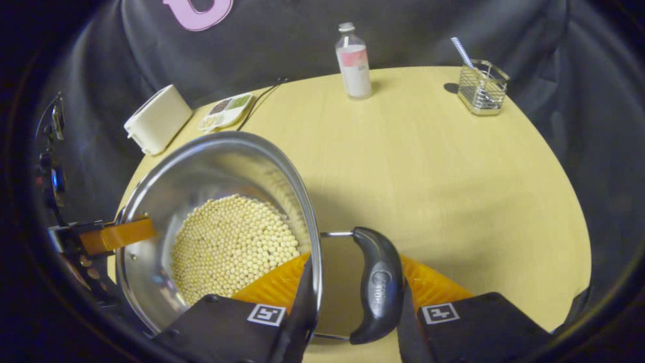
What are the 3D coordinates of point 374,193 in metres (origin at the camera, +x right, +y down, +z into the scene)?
(0.074, 0.021, 0.295)

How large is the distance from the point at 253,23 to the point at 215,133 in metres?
0.49

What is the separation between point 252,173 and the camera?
195 mm

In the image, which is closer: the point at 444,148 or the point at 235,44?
the point at 444,148

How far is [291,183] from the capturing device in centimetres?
13.7

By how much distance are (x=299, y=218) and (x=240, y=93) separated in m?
0.67

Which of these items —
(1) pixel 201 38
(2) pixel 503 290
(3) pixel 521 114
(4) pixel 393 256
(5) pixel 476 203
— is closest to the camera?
(4) pixel 393 256

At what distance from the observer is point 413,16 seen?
338 mm

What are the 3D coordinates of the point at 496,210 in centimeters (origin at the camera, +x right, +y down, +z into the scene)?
(24.2, 5.2, 22.0)

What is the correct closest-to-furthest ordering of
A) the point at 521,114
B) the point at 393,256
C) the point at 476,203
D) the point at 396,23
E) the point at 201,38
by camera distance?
1. the point at 393,256
2. the point at 476,203
3. the point at 521,114
4. the point at 396,23
5. the point at 201,38

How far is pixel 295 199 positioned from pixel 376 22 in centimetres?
55.0

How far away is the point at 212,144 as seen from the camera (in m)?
0.19

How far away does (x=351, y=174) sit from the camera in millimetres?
326

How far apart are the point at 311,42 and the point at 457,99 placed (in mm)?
423

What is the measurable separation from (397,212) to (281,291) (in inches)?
8.48

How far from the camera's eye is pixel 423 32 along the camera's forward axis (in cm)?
37.7

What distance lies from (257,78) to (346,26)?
392mm

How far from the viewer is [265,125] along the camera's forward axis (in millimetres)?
467

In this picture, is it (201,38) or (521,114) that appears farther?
(201,38)

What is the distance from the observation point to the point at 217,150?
193 mm

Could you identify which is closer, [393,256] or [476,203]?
[393,256]

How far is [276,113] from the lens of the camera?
48.6 centimetres

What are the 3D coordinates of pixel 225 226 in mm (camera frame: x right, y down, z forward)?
(-111, 59, 216)
